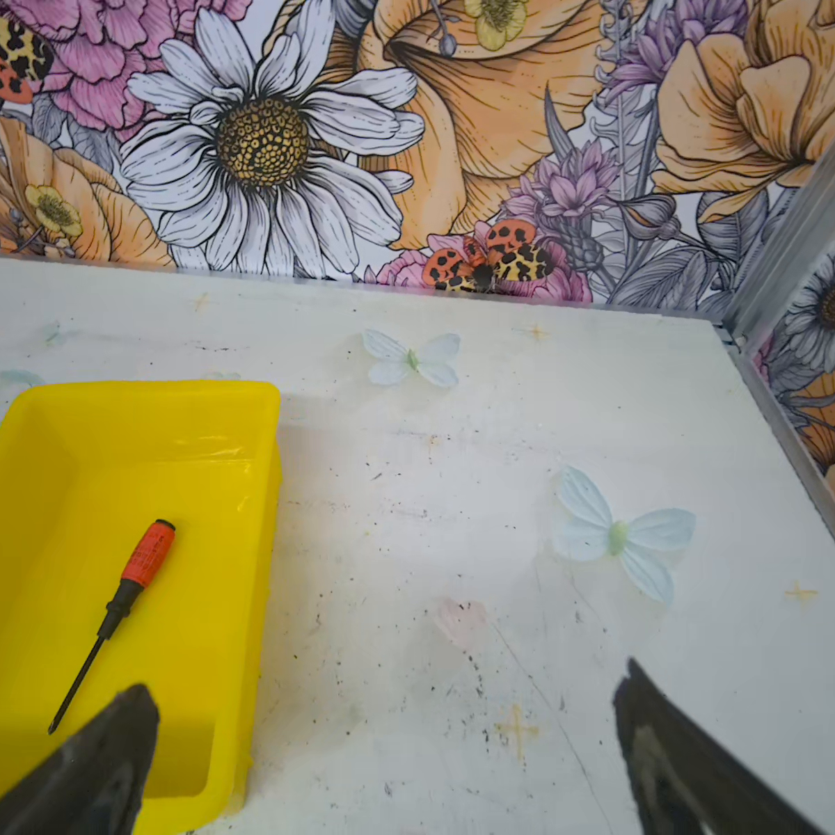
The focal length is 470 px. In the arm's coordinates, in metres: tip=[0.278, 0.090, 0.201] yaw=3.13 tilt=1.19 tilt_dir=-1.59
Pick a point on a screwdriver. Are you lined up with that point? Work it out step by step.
Screwdriver: pixel (147, 558)
Going straight down, the gripper lands at: (375, 809)
Gap right in the image ≈ -0.150 m
Gap up in the image ≈ 0.124 m
Image right, in the arm's axes = (cos(yaw), sin(yaw)) = (cos(3.13), sin(3.13)) = (-1.000, 0.012)
Image up, in the arm's axes = (-sin(yaw), cos(yaw)) = (-0.012, -1.000)
Move = gap right × image right + gap up × image up = -0.150 × (-1.000, 0.012) + 0.124 × (-0.012, -1.000) = (0.149, -0.126) m
New position = tip + move = (0.278, 0.090) + (0.149, -0.126) = (0.427, -0.036) m
Length of the move = √(0.149² + (-0.126)²) = 0.195 m
Lined up (within 0.02 m)? 0.195 ≥ 0.02, so no
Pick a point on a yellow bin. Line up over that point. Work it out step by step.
Yellow bin: pixel (105, 456)
Going straight down, the gripper lands at: (375, 809)
Gap right in the image ≈ -0.211 m
Gap up in the image ≈ 0.209 m
Image right, in the arm's axes = (cos(yaw), sin(yaw)) = (cos(3.13), sin(3.13)) = (-1.000, 0.012)
Image up, in the arm's axes = (-sin(yaw), cos(yaw)) = (-0.012, -1.000)
Move = gap right × image right + gap up × image up = -0.211 × (-1.000, 0.012) + 0.209 × (-0.012, -1.000) = (0.208, -0.212) m
New position = tip + move = (0.278, 0.090) + (0.208, -0.212) = (0.486, -0.122) m
Length of the move = √(0.208² + (-0.212)²) = 0.297 m
Lined up before the move (within 0.02 m)? 0.297 ≥ 0.02, so no
